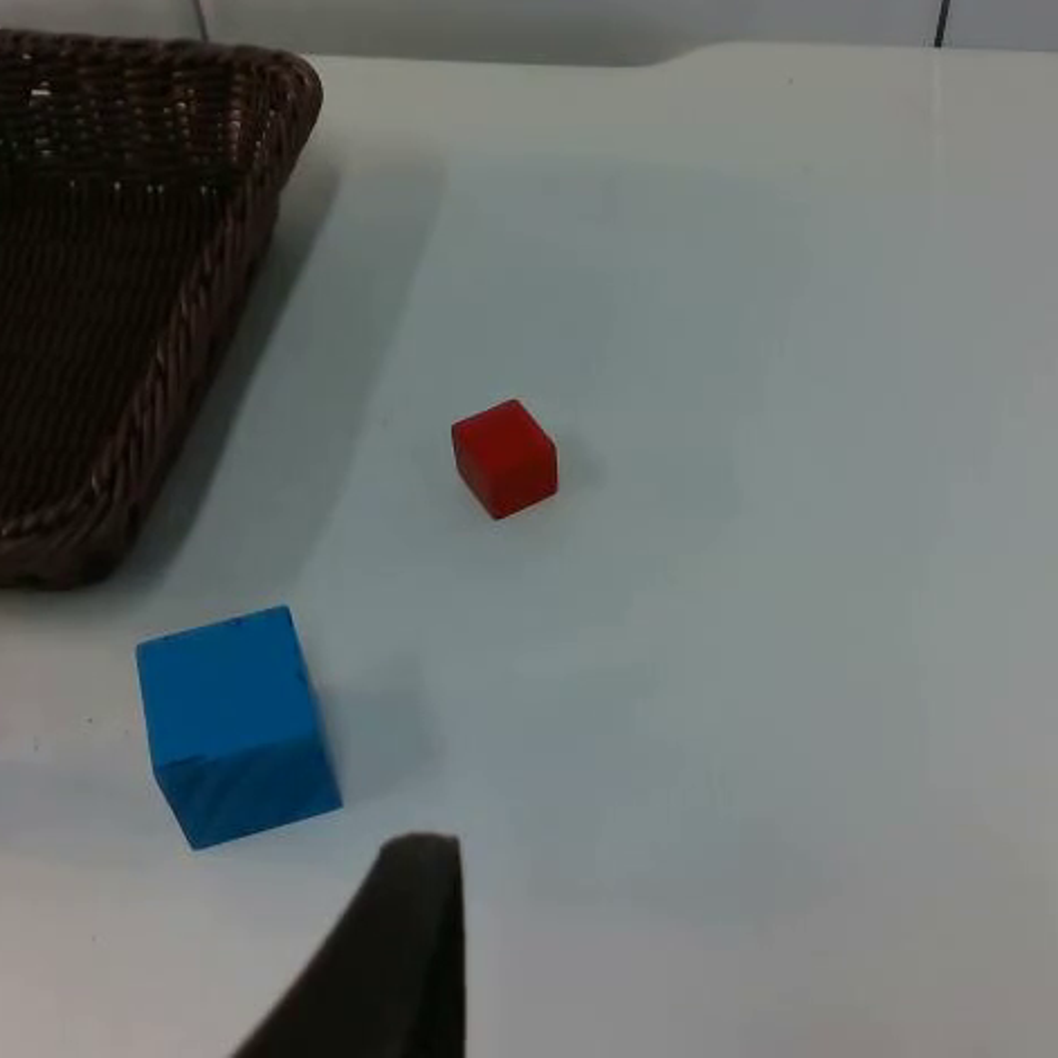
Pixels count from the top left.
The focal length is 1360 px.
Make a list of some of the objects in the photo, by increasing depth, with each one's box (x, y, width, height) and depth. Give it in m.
1. blue cube: [137, 606, 204, 243], 0.399 m
2. red cube: [452, 400, 105, 119], 0.500 m

